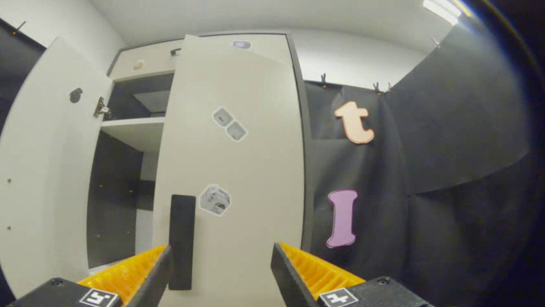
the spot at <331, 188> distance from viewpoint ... 91 cm
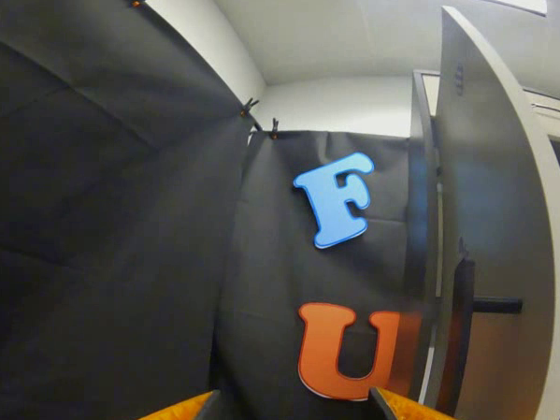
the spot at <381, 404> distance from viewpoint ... 10 cm
